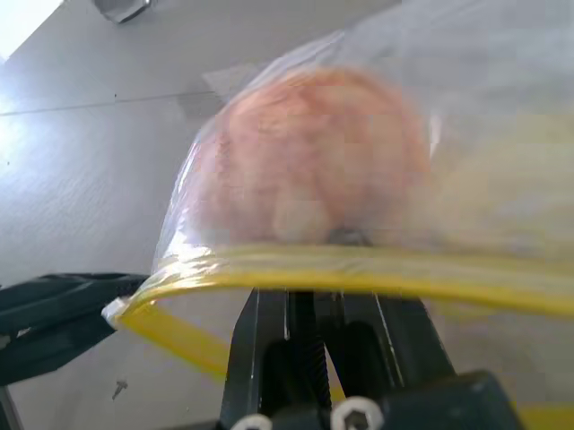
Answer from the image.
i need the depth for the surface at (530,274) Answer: 0.074 meters
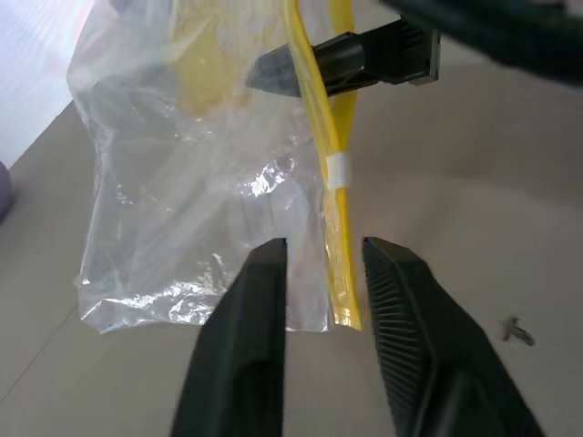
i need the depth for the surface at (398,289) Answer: 0.072 meters
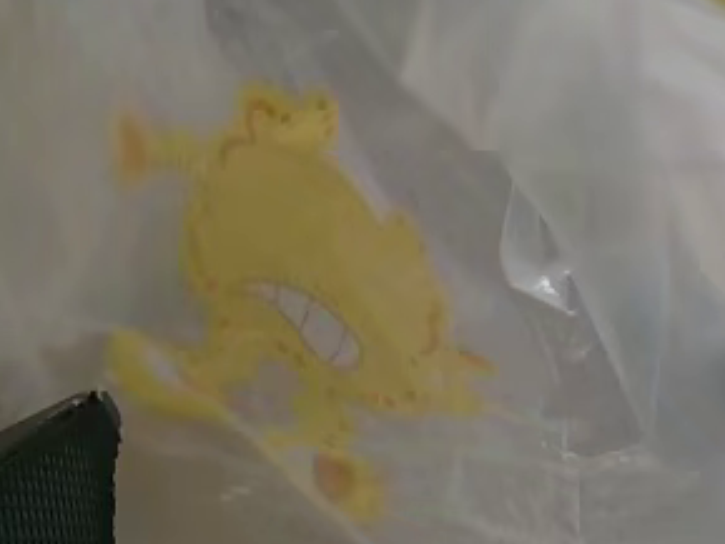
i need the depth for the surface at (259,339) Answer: 0.143 meters
